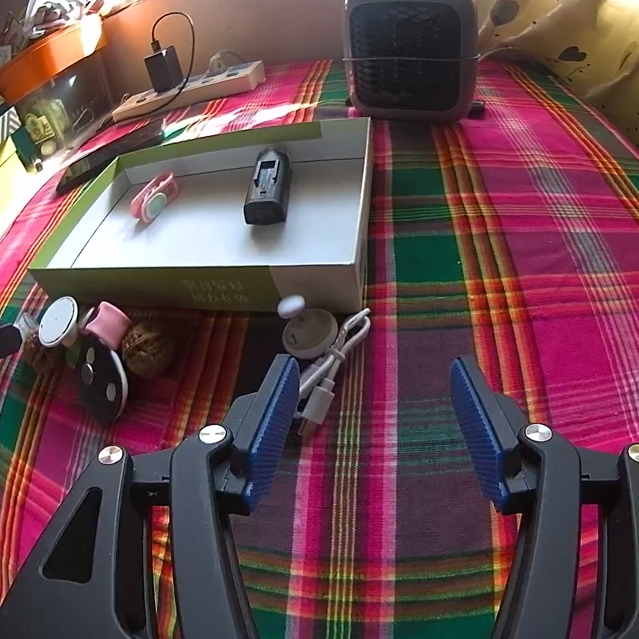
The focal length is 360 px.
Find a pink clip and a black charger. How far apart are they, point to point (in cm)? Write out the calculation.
Pink clip: pixel (156, 198), depth ≈ 24.2 cm
Black charger: pixel (267, 184), depth ≈ 22.4 cm
Offset in the image plane ≈ 10.0 cm
Depth offset = 24.2 - 22.4 = 1.8 cm
Distance = √(offset in the image plane² + depth offset²) = √(10.0² + 1.8²) = 10.2 cm
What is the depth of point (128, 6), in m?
0.436
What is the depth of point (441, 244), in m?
0.207
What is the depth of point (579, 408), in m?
0.134
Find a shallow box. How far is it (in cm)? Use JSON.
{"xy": [314, 278], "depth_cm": 15.9}
